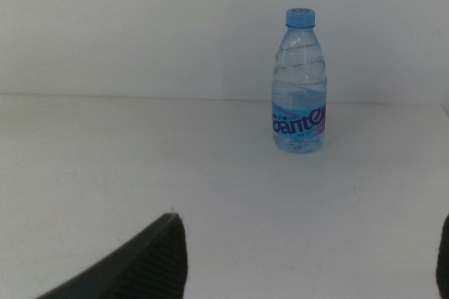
Input: Give me a length estimate for the bottle at (300, 80). (in cm) Number only.
Output: 16.9
Input: What's the bottle at (300, 80)'s width, in cm? Number only.
Output: 6.3
Input: Give me the depth of the bottle at (300, 80). (in cm) Number only.
Output: 47.4
